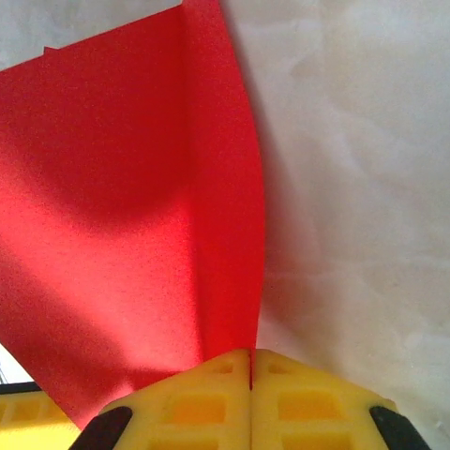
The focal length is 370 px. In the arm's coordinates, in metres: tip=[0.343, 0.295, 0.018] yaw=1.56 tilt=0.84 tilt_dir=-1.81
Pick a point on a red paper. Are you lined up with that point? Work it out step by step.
Red paper: at (105, 187)
Spot straight below the gripper: (269, 357)
Error right in the picture ≈ -0.040 m
Error up in the picture ≈ 0.043 m
Picture right, in the arm's axes = (cos(yaw), sin(yaw)) = (cos(1.56), sin(1.56)) = (0.011, 1.000)
Picture up, in the arm's axes = (-sin(yaw), cos(yaw)) = (-1.000, 0.011)
Move = error right · picture right + error up · picture up = -0.040 · (0.011, 1.000) + 0.043 · (-1.000, 0.011) = (-0.043, -0.040) m
Goal = tip + move = (0.343, 0.295) + (-0.043, -0.040) = (0.300, 0.255) m
Length of the move = √((-0.043)² + (-0.040)²) = 0.059 m
Lined up (within 0.02 m)? 0.059 ≥ 0.02, so no
